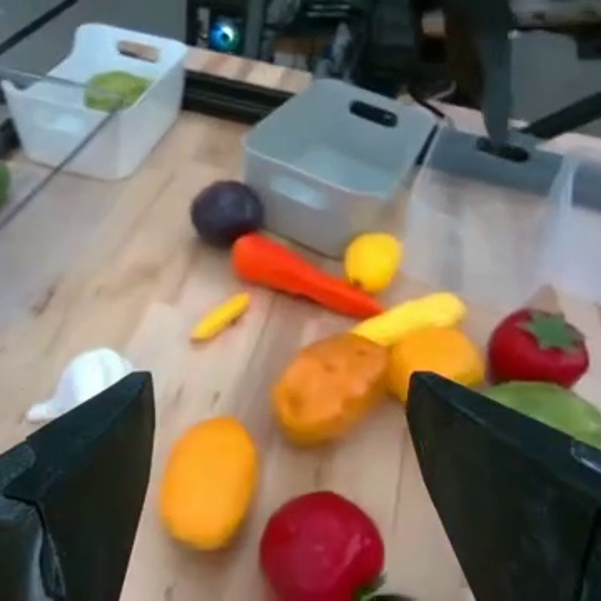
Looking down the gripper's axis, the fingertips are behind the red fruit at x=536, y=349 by 0.258 meters.
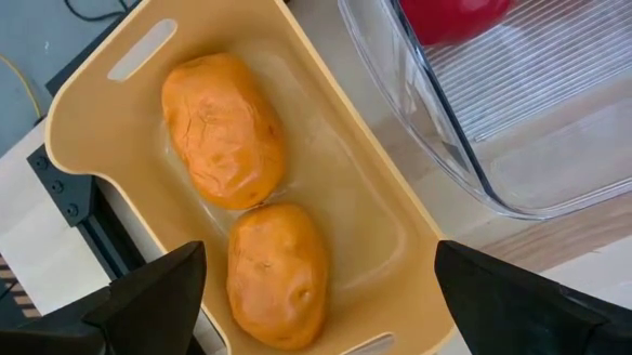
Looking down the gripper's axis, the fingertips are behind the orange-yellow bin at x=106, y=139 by 0.110 meters.
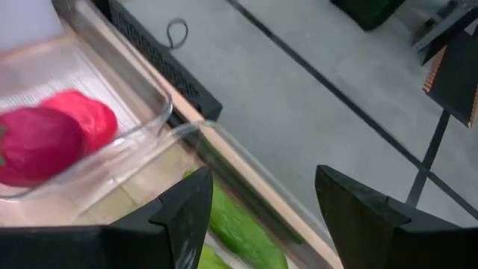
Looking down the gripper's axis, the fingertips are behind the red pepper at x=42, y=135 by 0.071 meters.
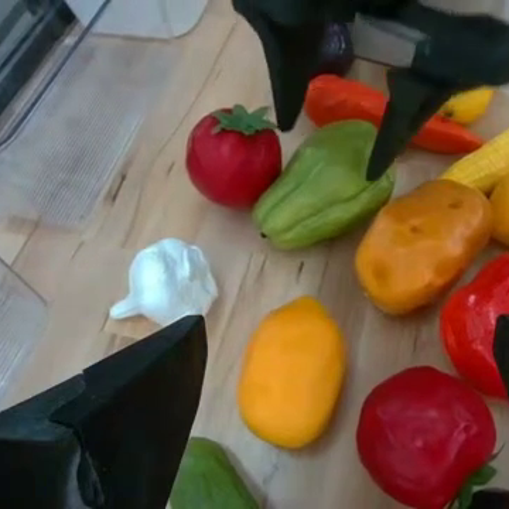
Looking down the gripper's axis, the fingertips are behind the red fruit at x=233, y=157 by 0.202 meters.
